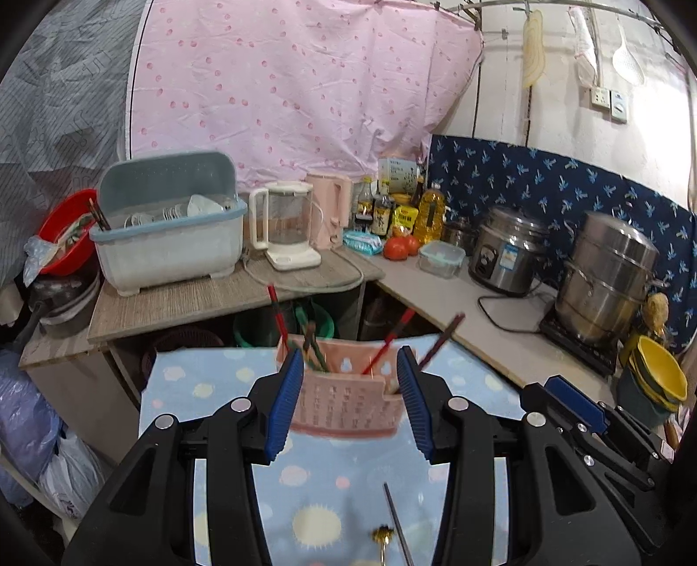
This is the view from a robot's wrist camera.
- the surface at [430, 284] camera range: 0.814 m
- the surface at [560, 221] z distance from camera: 0.772 m
- the surface at [262, 382] camera range: 0.093 m
- the surface at [525, 380] camera range: 0.461 m
- the surface at [232, 217] observed depth: 0.576 m
